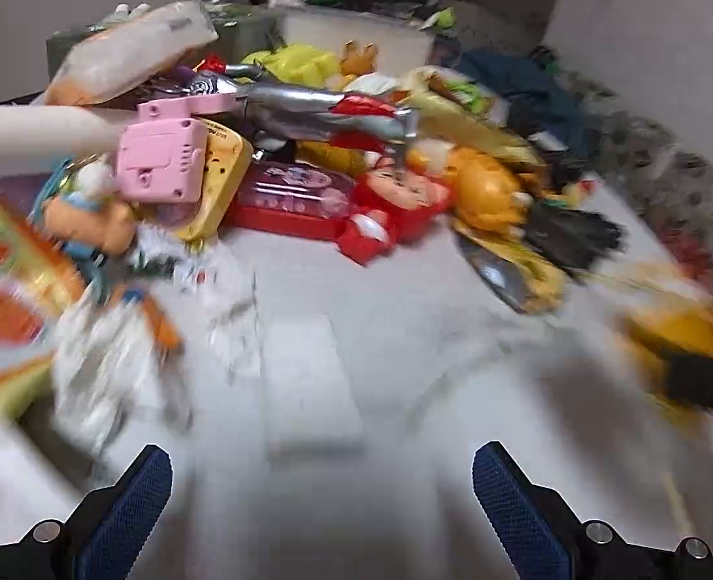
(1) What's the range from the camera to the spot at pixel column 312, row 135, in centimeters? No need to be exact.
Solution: around 21 cm
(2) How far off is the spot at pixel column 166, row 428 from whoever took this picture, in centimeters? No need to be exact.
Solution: around 13 cm
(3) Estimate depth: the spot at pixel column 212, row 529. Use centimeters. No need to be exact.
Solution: around 11 cm
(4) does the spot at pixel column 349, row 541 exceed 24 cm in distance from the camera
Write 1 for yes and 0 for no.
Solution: 0
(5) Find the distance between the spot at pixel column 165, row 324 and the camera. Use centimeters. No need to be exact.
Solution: around 15 cm
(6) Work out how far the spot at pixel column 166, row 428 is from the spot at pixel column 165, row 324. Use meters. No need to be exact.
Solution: around 0.04 m
